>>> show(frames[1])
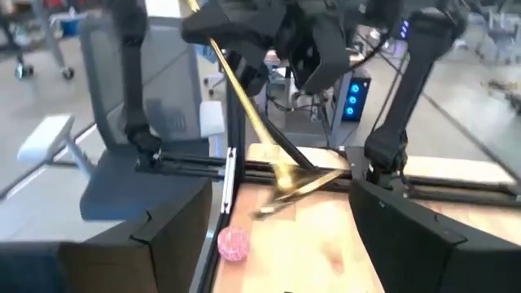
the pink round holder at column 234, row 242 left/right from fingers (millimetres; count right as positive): -60
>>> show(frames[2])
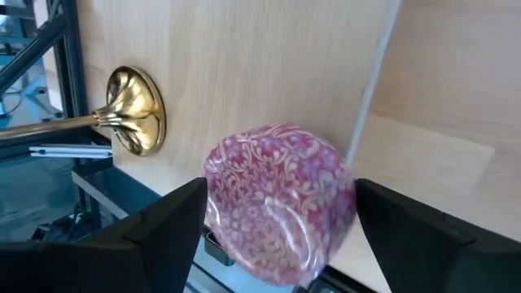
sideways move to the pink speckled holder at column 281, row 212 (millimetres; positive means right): -3
